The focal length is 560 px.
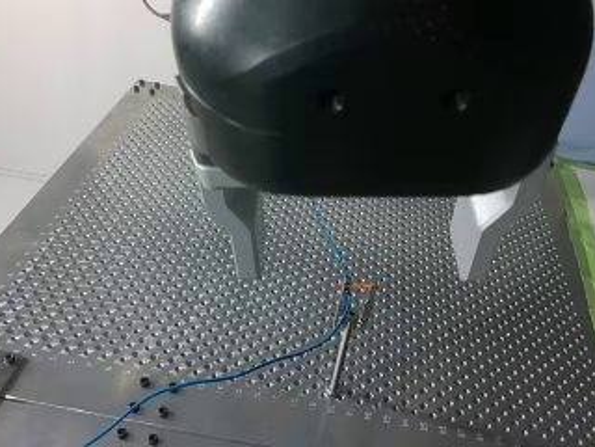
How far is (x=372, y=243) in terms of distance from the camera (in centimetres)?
81.9

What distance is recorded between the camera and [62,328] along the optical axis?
0.64m

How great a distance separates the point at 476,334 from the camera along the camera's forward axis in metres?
0.70

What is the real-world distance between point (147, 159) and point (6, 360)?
0.42m

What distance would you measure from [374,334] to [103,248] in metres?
0.37

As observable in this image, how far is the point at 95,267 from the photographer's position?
0.72 meters

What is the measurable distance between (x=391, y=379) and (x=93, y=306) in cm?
35.6

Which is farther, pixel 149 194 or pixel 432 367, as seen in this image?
pixel 149 194

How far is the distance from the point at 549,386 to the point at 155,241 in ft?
1.74

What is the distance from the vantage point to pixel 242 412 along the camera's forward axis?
22.85 inches

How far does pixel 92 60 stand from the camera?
5.398ft

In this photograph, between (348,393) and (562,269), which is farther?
(562,269)

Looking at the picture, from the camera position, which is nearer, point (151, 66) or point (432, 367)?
point (432, 367)

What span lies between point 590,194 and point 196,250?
0.70 metres

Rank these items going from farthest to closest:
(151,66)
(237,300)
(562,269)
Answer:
(151,66) > (562,269) > (237,300)

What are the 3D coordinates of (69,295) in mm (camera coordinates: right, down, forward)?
(-270, 85, 682)

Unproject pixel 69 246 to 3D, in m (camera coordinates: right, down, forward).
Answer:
(-0.295, 0.030, 0.747)

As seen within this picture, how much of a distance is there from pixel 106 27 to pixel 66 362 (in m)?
1.21

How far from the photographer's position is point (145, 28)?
5.109 feet

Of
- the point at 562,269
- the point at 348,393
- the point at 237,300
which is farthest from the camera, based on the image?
the point at 562,269

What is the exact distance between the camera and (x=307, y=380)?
2.032 feet

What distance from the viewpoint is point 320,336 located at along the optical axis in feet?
2.20

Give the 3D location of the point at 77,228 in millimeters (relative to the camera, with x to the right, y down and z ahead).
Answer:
(-297, 7, 777)
